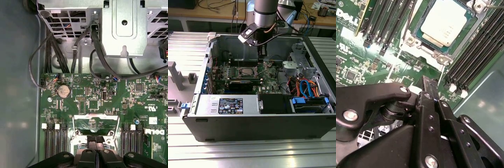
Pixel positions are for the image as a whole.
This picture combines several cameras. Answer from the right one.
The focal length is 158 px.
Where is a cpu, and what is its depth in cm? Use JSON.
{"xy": [448, 24], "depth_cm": 18.0}
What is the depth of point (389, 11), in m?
0.18
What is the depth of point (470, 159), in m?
0.07
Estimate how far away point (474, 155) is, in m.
0.08
